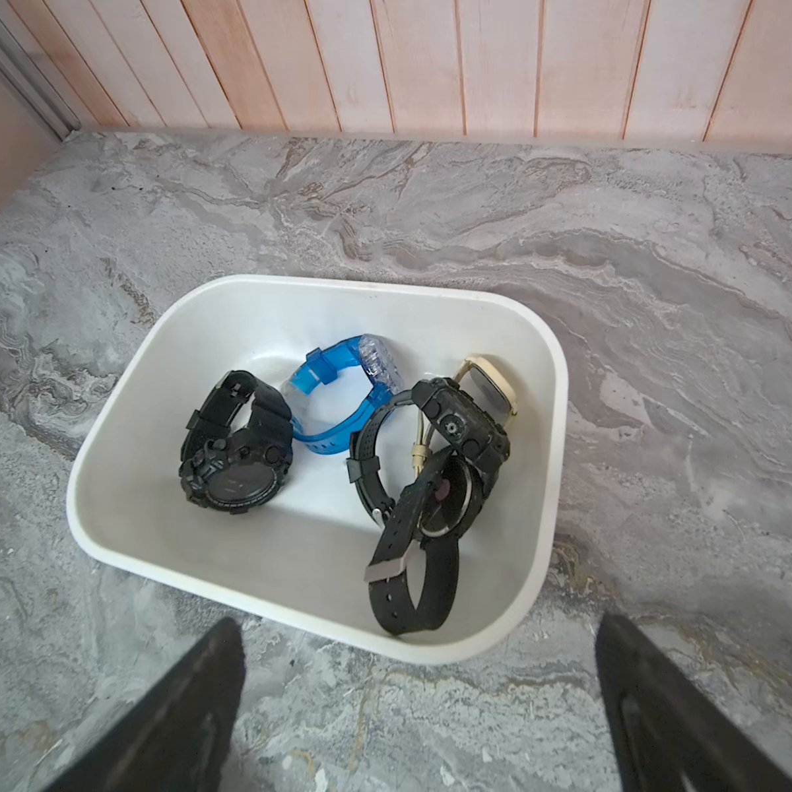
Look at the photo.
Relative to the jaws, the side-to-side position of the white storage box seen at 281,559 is 3 in left.
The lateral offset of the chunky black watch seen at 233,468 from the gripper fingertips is 4 in left.
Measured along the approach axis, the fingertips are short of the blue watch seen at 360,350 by 7 in.
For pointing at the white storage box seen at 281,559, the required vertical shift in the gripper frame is down.
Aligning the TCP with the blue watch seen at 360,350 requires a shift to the left.
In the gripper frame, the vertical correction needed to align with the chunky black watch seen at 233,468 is 2 in down.
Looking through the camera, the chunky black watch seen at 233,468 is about 9 in away.
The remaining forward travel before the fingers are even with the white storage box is 5 in.
